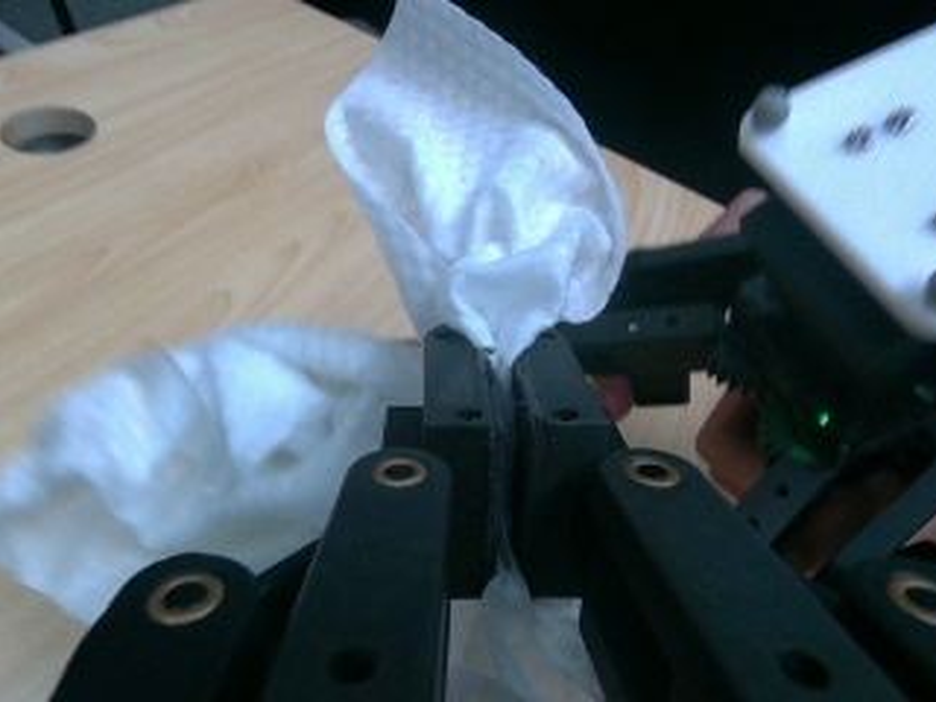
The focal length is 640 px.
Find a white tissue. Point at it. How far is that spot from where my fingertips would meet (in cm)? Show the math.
Where the fingertips would meet: pixel (484, 394), depth ≈ 11.4 cm
White tissue: pixel (457, 136), depth ≈ 12.1 cm
Ahead = object depth - fingertip depth = 12.1 - 11.4 = 0.7 cm
Right of the fingertips ≈ -0.4 cm
Down from the fingertips ≈ -4.9 cm
Straight-line distance = √(ahead² + right² + down²) = √(0.7² + (-0.4)² + (-4.9)²) = 5.0 cm
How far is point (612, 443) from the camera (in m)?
0.079
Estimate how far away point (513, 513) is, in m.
0.088
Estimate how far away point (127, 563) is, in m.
0.192
